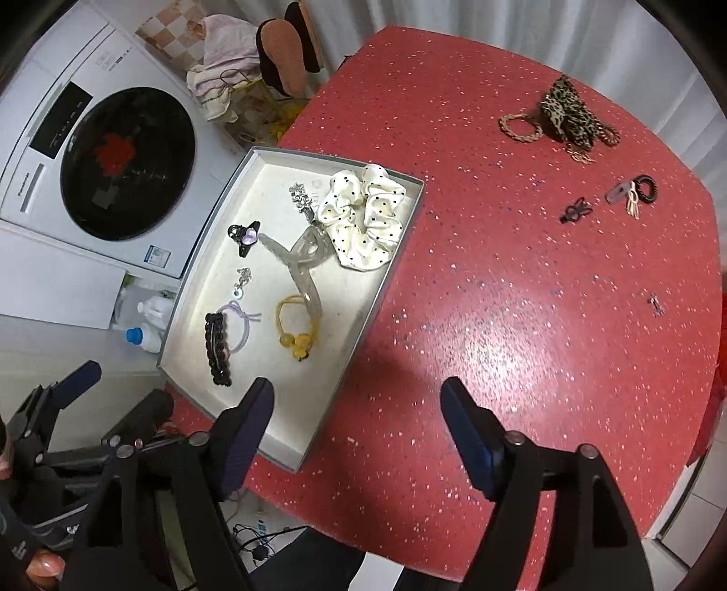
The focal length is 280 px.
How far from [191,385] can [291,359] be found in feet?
0.461

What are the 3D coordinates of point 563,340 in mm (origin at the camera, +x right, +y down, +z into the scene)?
(202, 28, 217)

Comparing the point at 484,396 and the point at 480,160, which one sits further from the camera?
the point at 480,160

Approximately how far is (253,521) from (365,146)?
1187 millimetres

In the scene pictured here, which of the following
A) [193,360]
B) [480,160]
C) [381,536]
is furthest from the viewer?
[193,360]

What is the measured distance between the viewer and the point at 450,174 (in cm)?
26.3

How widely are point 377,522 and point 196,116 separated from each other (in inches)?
44.72

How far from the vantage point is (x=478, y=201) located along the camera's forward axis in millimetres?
253

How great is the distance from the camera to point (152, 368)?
0.730 metres

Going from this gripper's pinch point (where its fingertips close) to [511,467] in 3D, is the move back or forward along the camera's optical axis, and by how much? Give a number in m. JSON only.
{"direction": "back", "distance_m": 0.068}

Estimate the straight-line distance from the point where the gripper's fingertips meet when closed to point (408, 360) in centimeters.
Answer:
12.9

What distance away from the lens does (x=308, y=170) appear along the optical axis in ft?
0.959

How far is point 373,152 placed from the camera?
28.5 centimetres

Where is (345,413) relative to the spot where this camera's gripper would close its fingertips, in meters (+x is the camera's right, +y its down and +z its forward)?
(-0.011, 0.062, 0.126)

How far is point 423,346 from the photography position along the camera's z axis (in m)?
0.248

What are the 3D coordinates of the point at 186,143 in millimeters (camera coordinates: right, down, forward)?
(-579, -571, 698)

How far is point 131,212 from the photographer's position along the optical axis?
639 millimetres

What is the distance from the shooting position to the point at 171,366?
28.7cm

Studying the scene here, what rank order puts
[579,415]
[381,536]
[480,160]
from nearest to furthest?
1. [579,415]
2. [381,536]
3. [480,160]

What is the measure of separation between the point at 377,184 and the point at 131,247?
0.924 meters

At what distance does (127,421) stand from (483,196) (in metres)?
0.340

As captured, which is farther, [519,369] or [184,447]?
[519,369]

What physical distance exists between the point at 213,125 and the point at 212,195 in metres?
0.294

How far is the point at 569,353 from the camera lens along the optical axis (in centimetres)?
21.4

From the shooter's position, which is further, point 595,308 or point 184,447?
point 595,308

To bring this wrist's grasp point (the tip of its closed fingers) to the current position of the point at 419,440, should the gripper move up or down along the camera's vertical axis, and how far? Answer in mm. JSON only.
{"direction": "down", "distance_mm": 85}

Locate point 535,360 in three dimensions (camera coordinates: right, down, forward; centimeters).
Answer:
(16.9, 4.6, 22.2)
